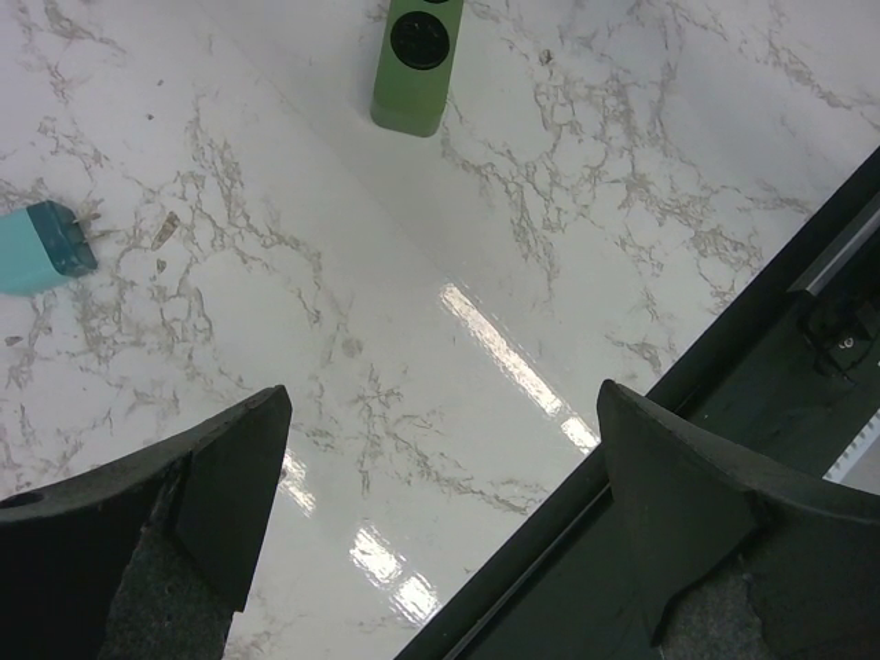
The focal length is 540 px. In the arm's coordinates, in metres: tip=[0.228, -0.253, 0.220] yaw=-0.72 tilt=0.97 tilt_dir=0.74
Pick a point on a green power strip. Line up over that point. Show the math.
Green power strip: pixel (410, 90)
Where the gripper would land: (392, 385)
Error right in the image ≈ 0.008 m
Error up in the image ≈ 0.182 m
Image right, in the arm's axes = (cos(yaw), sin(yaw)) = (cos(-0.72), sin(-0.72)) = (0.752, -0.659)
Image up, in the arm's axes = (-sin(yaw), cos(yaw)) = (0.659, 0.752)
Move = error right × image right + error up × image up = 0.008 × (0.752, -0.659) + 0.182 × (0.659, 0.752) = (0.126, 0.132) m
New position = tip + move = (0.228, -0.253) + (0.126, 0.132) = (0.354, -0.121) m
Length of the move = √(0.126² + 0.132²) = 0.182 m
Already lined up (within 0.02 m)? 0.182 ≥ 0.02, so no
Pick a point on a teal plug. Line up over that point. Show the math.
Teal plug: pixel (44, 248)
Where the gripper would land: (392, 385)
Error right in the image ≈ -0.194 m
Error up in the image ≈ 0.076 m
Image right, in the arm's axes = (cos(yaw), sin(yaw)) = (cos(-0.72), sin(-0.72)) = (0.752, -0.659)
Image up, in the arm's axes = (-sin(yaw), cos(yaw)) = (0.659, 0.752)
Move = error right × image right + error up × image up = -0.194 × (0.752, -0.659) + 0.076 × (0.659, 0.752) = (-0.096, 0.185) m
New position = tip + move = (0.228, -0.253) + (-0.096, 0.185) = (0.132, -0.068) m
Length of the move = √((-0.096)² + 0.185²) = 0.208 m
Already lined up (within 0.02 m)? 0.208 ≥ 0.02, so no
